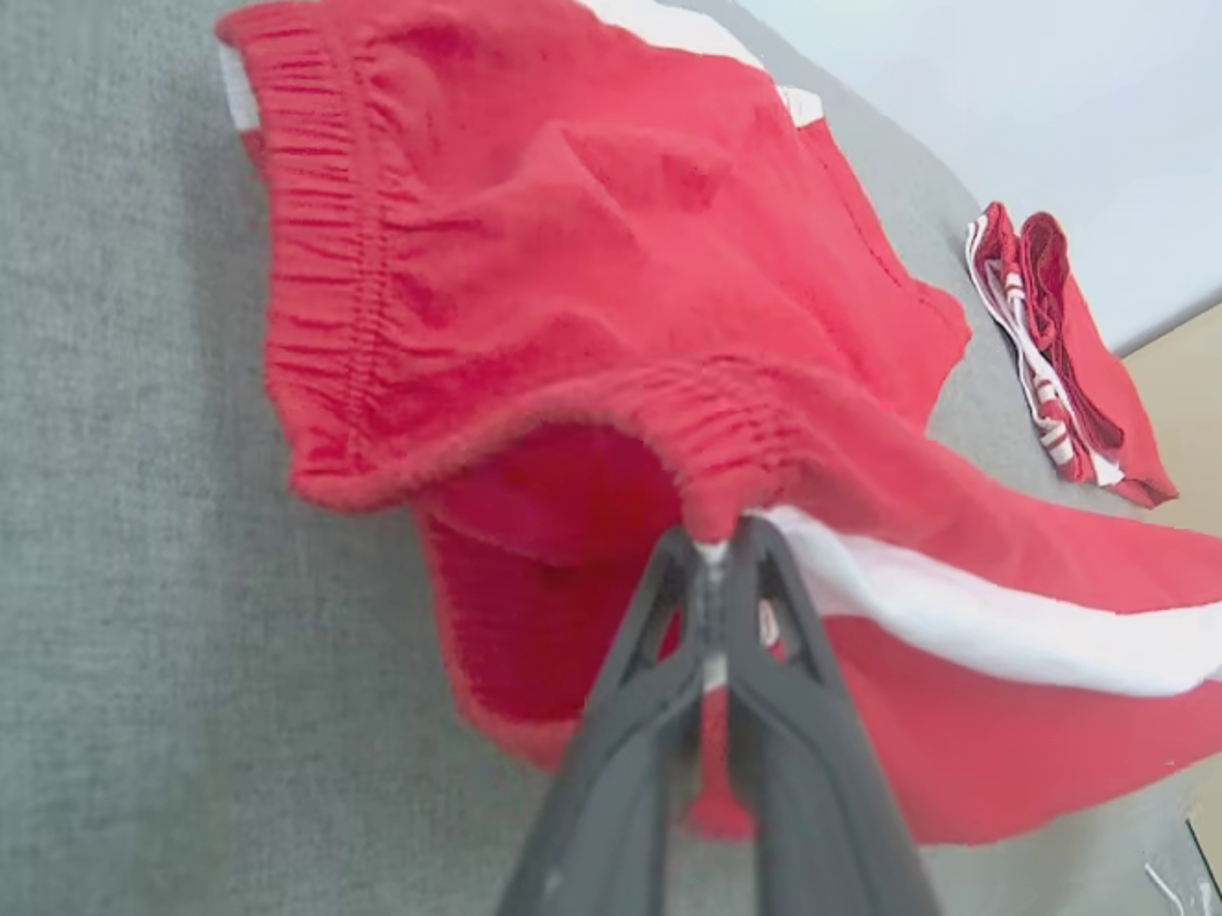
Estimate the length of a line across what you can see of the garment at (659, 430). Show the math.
Real size ≈ 25.6 cm
Edges: (227, 66), (1097, 801)
Size in the image = √((1097 − 227)² + (801 − 66)²) = 1139 px
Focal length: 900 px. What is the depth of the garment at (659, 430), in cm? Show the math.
Distance = focal length × real size / size in the image = 900 × 25.6 / 1139 = 20.2 cm
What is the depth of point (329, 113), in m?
0.176
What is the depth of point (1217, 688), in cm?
25.2
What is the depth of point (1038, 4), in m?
0.793
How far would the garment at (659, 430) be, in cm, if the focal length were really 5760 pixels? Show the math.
Distance = focal length × real size / size in the image = 5760 × 25.6 / 1139 = 129.5 cm
